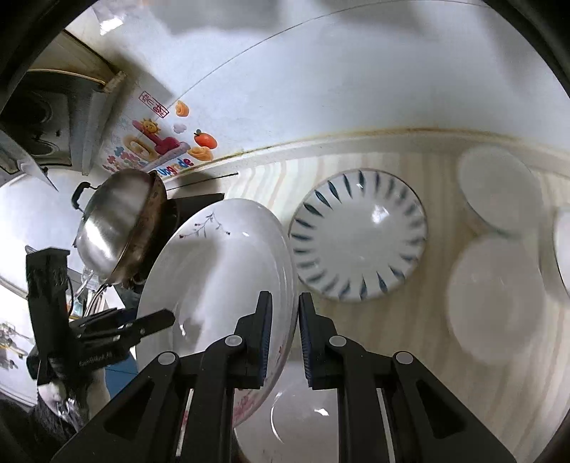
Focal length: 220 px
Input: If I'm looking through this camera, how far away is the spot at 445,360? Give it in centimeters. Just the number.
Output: 15
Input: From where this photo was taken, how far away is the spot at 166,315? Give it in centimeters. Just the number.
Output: 18
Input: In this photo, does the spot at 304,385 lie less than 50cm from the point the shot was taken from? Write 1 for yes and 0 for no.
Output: 1
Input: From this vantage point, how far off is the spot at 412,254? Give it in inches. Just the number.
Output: 9
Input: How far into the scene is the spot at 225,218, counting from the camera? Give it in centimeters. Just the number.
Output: 18
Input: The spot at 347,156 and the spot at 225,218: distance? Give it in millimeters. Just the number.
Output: 240
